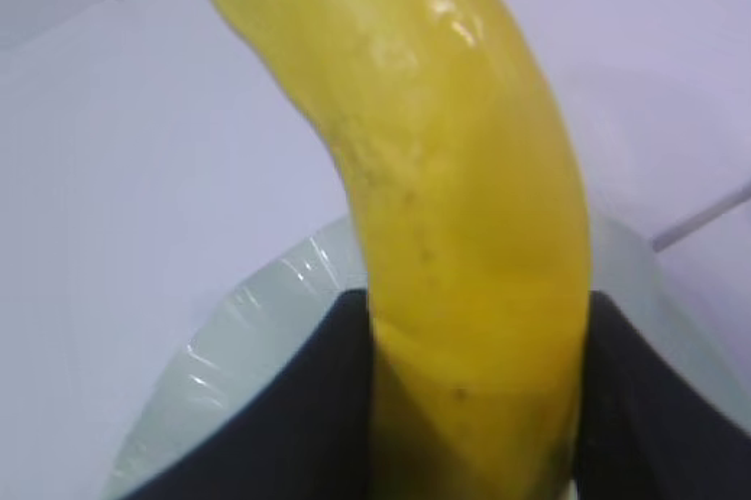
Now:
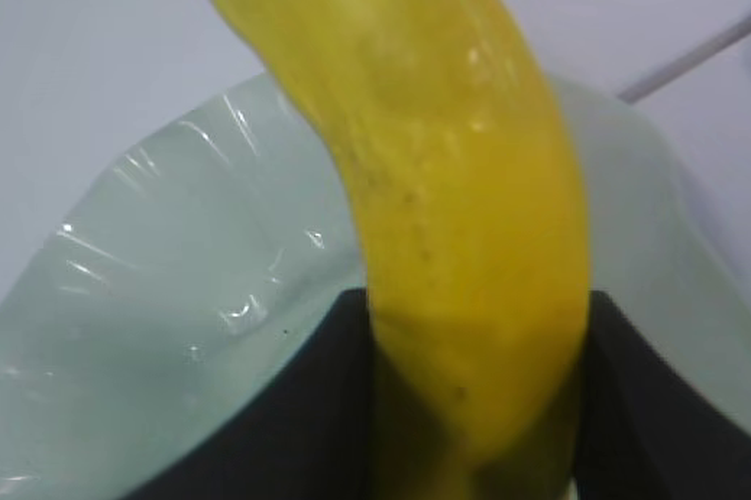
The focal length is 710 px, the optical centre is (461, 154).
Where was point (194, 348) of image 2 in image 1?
hidden
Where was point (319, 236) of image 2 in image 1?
hidden
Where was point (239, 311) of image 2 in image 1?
hidden
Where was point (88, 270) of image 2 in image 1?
[207, 384]
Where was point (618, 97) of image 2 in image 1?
[644, 247]
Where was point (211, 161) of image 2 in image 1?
[306, 295]
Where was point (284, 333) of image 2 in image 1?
hidden
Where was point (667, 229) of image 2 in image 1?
[686, 362]
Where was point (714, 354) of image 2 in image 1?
hidden
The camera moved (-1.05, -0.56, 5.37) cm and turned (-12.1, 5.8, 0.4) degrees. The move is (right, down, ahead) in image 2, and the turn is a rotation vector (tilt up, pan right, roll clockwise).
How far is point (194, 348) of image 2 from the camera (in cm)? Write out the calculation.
Same point in image 1: hidden, so can't triangulate
Depth ≈ 24.1 cm
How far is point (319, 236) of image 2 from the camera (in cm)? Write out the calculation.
Same point in image 1: hidden, so can't triangulate
Depth ≈ 24.1 cm
